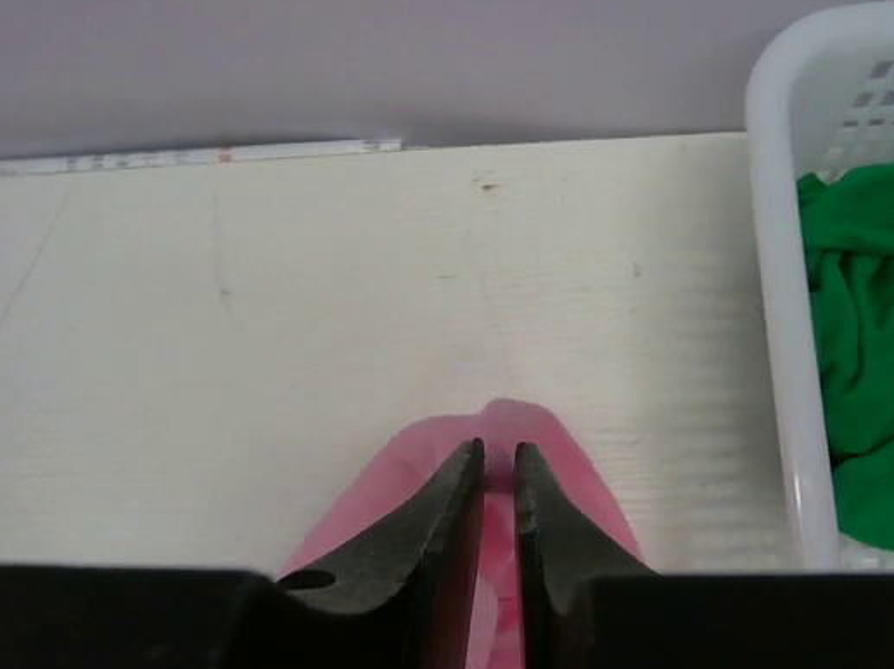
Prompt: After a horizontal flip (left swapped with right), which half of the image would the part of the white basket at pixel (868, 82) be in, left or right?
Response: Left.

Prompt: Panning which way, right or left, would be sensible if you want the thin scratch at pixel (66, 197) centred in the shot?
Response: Left.

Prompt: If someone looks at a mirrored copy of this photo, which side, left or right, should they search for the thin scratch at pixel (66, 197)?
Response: Right.

